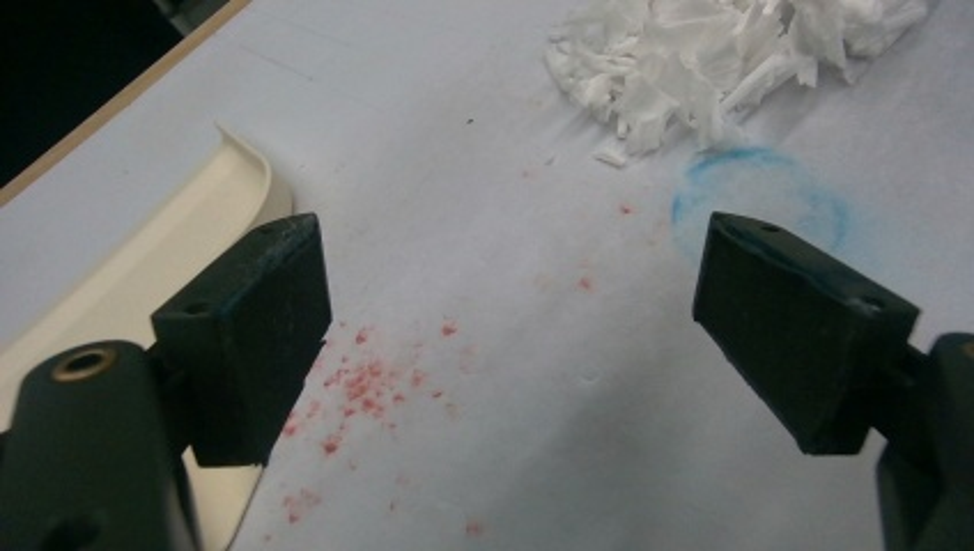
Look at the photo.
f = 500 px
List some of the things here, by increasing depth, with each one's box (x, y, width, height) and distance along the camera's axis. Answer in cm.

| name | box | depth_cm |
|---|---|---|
| crumpled white paper | [547, 0, 381, 156] | 18.3 |
| cream plastic tray | [0, 126, 292, 423] | 23.6 |

